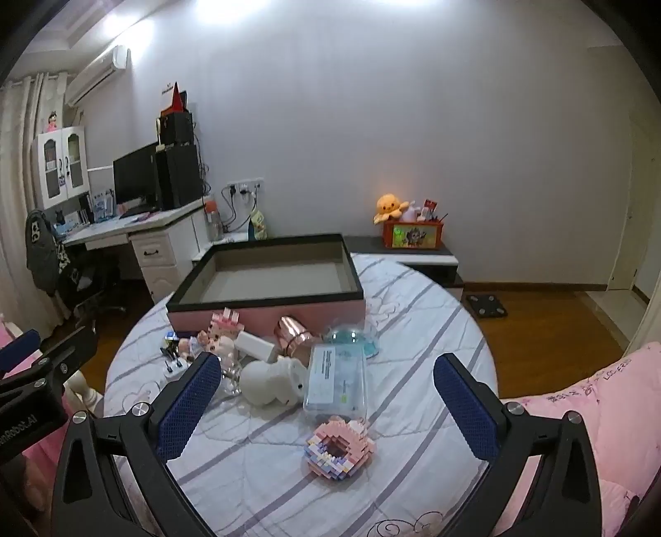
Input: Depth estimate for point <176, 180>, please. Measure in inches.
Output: 46.6 inches
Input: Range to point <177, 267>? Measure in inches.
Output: 46.9 inches
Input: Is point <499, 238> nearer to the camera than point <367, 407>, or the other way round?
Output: point <367, 407>
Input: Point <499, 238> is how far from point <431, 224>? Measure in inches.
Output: 26.3 inches
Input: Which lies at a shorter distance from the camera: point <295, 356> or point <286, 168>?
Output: point <295, 356>
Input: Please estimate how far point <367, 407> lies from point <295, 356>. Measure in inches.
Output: 4.1 inches
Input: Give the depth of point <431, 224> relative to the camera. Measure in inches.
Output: 50.5 inches
